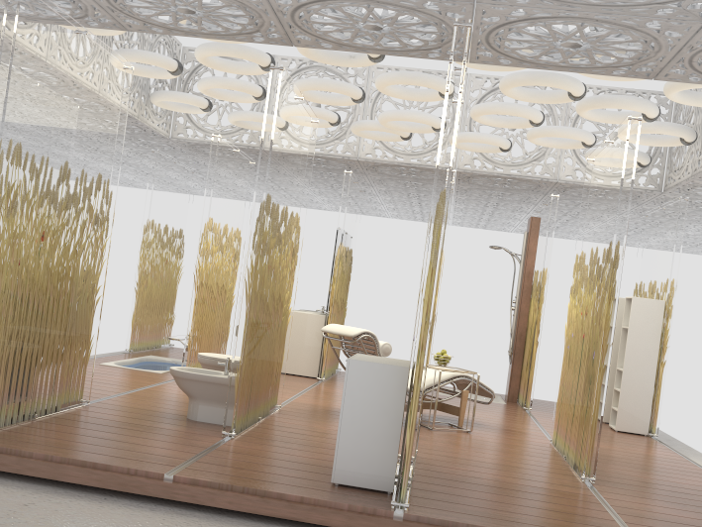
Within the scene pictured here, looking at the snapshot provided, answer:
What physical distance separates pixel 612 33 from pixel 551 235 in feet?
18.7

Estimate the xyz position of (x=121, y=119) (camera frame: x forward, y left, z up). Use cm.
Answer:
(656, 172, 108)

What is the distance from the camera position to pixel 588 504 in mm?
5433

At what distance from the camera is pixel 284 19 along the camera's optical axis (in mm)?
5678

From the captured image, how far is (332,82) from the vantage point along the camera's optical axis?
8402 millimetres

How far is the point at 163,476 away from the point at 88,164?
2.44 m

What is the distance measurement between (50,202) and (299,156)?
223cm

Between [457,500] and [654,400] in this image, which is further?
[654,400]

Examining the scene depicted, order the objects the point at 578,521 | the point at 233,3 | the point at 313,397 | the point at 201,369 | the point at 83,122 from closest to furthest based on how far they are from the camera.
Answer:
the point at 578,521
the point at 233,3
the point at 83,122
the point at 201,369
the point at 313,397

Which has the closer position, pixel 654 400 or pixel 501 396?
pixel 654 400

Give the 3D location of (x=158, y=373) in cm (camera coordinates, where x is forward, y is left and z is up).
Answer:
(922, 204, -117)

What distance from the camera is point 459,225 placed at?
17.9 meters

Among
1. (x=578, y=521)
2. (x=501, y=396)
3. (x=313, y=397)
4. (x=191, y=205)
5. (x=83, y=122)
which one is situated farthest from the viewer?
(x=191, y=205)

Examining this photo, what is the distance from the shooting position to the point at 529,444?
772cm

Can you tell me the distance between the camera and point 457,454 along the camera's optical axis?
21.9 ft

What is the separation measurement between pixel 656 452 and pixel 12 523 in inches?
247

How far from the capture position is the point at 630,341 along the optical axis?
31.5ft

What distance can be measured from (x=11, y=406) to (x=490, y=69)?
4.35 meters

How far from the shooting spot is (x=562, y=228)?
52.5 feet

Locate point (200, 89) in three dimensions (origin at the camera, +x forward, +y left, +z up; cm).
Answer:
(911, 156, 180)

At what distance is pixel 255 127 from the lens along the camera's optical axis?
11.0 meters

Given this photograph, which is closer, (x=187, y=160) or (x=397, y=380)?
(x=397, y=380)

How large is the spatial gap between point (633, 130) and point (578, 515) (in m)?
2.86
